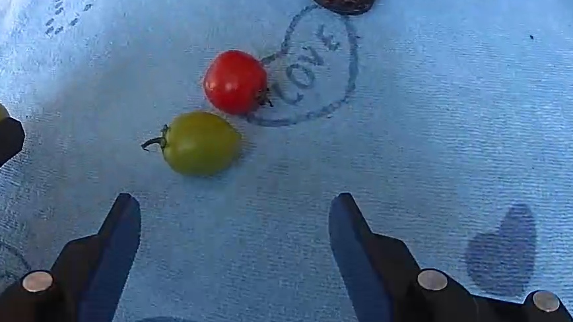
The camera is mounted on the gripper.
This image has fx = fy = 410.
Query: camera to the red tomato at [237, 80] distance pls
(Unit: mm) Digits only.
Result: 178
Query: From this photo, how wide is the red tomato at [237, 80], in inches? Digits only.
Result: 1.1
